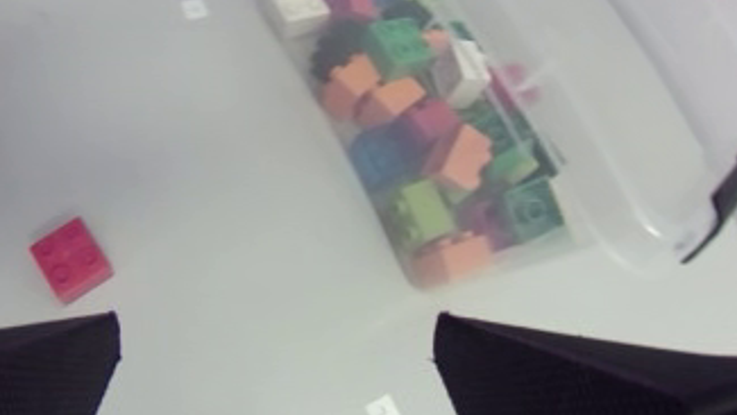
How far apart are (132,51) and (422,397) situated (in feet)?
0.897

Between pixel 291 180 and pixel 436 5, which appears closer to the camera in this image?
pixel 436 5

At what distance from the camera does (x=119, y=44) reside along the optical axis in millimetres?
289

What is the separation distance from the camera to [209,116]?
0.959ft

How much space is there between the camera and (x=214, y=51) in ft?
1.021

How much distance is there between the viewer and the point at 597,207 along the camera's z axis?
140 mm

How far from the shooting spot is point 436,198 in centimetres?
24.0

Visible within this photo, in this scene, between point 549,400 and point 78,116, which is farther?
point 78,116

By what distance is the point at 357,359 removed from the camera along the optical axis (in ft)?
0.889

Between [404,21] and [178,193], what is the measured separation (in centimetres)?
15.4

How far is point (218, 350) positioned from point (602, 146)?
0.659 ft

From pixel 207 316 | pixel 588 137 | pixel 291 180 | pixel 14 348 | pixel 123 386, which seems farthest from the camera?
pixel 291 180

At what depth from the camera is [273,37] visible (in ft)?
1.087

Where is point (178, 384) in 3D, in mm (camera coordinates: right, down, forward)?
(-92, 89, 233)

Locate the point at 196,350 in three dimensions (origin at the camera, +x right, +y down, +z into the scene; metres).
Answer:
(-0.085, 0.073, 0.242)

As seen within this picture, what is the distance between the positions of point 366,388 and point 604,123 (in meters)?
0.219

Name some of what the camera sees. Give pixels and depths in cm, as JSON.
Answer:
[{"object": "container", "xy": [645, 153], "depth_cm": 28.8}]

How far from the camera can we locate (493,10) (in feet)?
0.483
